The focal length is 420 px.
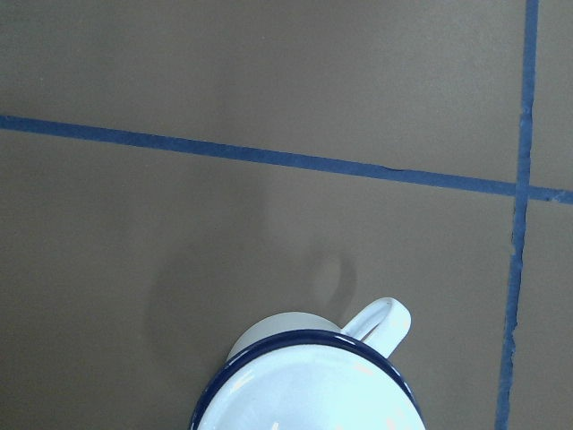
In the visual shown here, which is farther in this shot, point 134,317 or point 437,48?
point 437,48

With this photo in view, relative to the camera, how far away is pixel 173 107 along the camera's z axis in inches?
11.60

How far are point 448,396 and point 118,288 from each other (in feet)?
0.792

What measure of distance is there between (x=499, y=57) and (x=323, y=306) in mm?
225

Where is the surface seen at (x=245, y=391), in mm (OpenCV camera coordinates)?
(-18, 76, 179)

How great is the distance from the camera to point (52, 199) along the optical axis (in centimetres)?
28.7

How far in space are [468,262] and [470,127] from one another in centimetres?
9.8

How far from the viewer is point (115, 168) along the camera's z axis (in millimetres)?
290

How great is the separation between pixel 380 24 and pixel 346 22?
2.5 cm

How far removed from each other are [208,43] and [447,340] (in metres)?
0.272

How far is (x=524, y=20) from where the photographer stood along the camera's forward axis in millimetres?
311

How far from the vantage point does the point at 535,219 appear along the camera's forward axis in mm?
302

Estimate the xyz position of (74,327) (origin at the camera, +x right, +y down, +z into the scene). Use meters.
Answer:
(-0.144, 0.075, 0.282)

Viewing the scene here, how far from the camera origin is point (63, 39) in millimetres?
295

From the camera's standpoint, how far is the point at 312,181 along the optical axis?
29.6cm

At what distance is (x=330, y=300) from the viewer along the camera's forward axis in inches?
11.48

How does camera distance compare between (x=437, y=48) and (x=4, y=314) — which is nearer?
(x=4, y=314)

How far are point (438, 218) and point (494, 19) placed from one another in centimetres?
15.6

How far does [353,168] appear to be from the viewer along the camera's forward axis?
0.298 metres

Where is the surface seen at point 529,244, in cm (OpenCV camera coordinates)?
(17.6, 2.0, 30.0)
